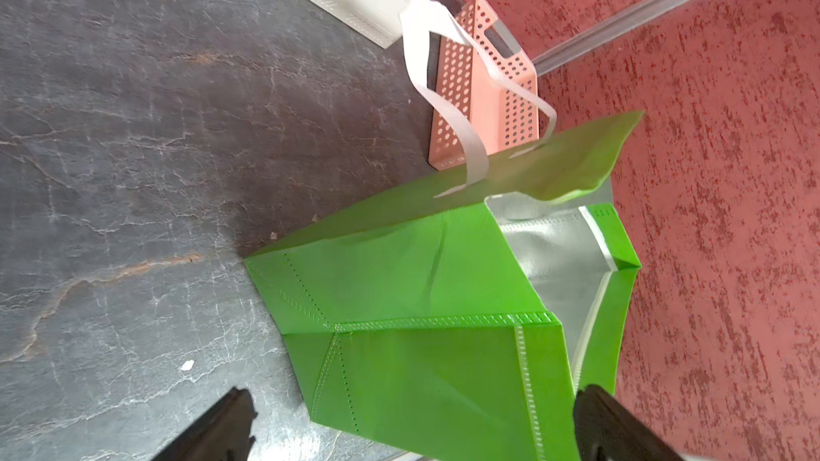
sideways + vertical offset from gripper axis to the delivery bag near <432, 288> 0.9 cm right, 2.7 cm down
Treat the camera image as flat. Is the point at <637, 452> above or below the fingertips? below
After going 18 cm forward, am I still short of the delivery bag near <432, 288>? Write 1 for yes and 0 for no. 0
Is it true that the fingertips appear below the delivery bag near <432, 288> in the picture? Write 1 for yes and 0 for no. 1
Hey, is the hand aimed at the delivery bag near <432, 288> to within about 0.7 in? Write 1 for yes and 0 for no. 0
